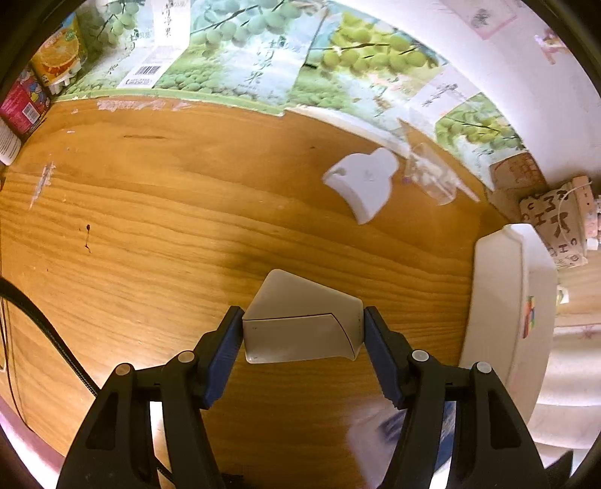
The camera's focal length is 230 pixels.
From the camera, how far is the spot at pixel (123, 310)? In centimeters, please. It's about 13.4 centimeters away.
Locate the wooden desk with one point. (169, 226)
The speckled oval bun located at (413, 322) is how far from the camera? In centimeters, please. I can't tell, because I don't see any speckled oval bun.
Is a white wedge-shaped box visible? Yes.
